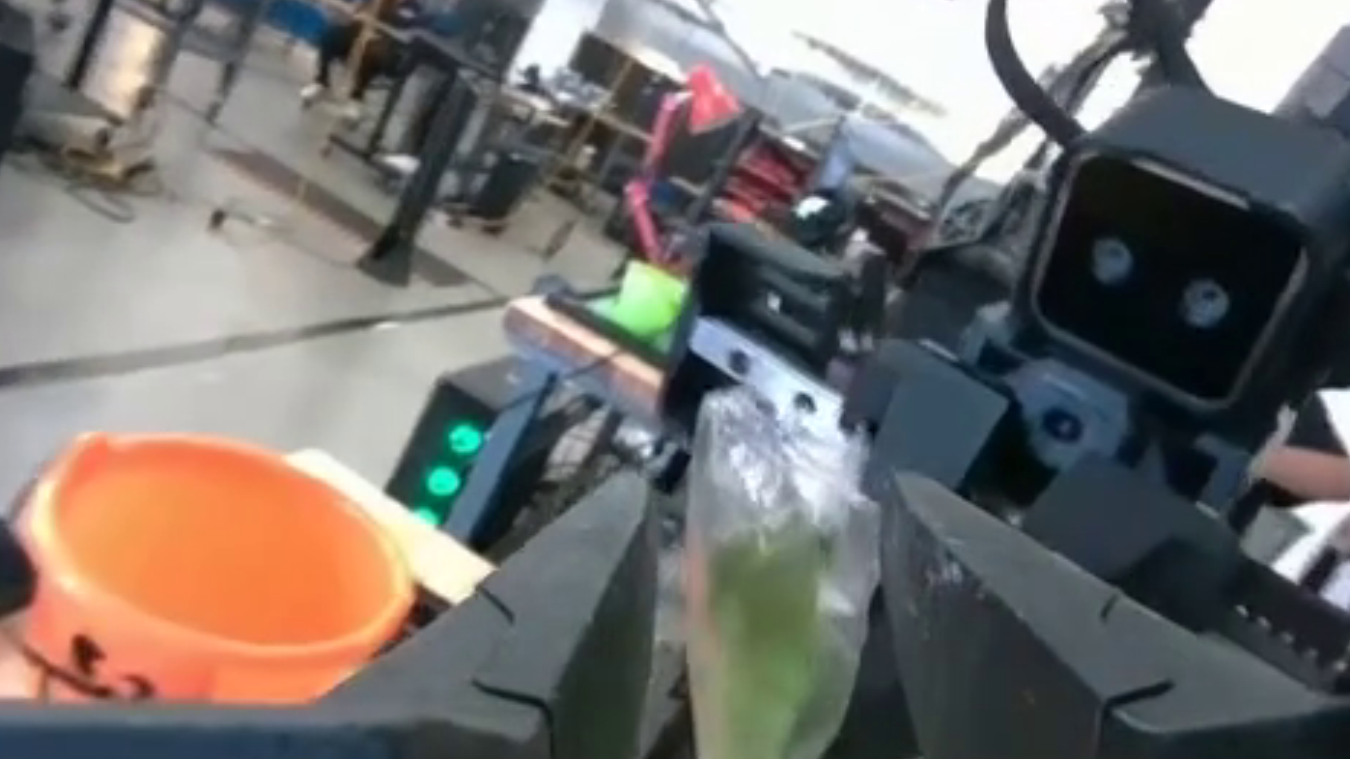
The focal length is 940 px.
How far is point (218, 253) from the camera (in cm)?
352.0
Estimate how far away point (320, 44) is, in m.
5.18
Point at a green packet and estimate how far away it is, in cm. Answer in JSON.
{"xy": [757, 598], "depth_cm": 11.2}
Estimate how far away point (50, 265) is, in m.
2.78
